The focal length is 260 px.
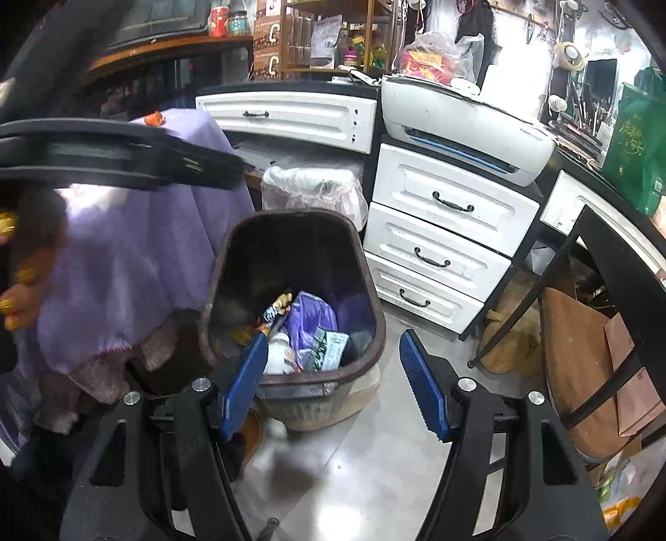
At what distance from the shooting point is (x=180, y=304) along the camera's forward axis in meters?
0.267

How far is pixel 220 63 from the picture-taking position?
105.6 centimetres

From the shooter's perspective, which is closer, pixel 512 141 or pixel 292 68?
pixel 512 141

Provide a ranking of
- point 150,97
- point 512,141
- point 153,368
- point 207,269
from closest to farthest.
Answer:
point 153,368, point 207,269, point 512,141, point 150,97

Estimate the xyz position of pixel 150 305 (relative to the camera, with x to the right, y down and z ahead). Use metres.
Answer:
(-0.196, 0.039, 0.222)

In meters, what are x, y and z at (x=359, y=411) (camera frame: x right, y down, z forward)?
(0.078, 0.428, 0.684)

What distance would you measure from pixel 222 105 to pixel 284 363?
89.0 centimetres

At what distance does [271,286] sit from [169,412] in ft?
1.569

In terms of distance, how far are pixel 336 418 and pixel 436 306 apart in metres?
0.476

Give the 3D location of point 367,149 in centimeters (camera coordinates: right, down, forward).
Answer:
(8.9, -31.0, 60.9)

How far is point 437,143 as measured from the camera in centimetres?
50.3

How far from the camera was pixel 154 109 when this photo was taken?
46.29 inches

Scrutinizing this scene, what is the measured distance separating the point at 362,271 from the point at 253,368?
25.4 cm

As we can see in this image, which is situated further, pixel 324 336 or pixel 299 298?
pixel 299 298

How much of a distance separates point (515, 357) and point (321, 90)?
1022mm

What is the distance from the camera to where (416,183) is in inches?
23.60

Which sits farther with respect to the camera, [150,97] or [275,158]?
[150,97]

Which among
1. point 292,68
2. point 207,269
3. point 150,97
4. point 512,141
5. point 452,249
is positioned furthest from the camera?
point 150,97

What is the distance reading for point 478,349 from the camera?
782 mm

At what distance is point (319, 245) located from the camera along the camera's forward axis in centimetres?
47.5

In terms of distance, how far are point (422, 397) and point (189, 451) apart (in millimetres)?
81

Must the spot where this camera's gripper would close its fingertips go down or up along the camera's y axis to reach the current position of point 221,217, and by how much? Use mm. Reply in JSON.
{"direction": "up", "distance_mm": 129}

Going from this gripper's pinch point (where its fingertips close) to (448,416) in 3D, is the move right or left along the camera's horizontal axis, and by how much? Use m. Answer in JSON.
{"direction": "right", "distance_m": 0.035}

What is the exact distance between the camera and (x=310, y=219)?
1.459 ft

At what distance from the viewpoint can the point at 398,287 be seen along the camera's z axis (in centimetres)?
83.0

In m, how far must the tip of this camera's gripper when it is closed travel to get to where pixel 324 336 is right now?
0.299

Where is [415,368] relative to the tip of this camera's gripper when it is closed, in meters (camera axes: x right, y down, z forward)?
(0.033, 0.004, -0.034)
